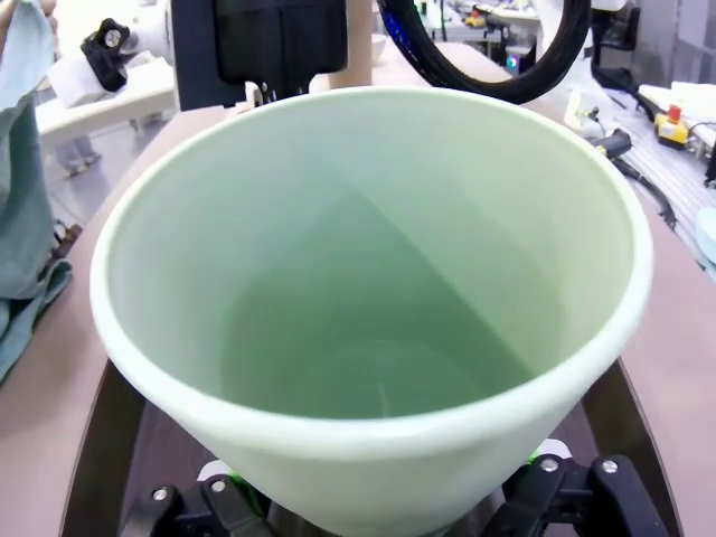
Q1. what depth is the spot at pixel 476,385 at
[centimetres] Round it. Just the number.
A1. 13

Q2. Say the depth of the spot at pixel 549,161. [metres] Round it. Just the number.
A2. 0.09

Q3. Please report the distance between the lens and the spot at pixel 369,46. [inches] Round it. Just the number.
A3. 21

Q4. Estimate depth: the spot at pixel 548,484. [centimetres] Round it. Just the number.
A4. 8

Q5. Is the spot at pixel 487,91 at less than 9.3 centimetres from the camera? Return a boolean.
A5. false

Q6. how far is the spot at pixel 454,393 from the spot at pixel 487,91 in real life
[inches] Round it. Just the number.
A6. 6

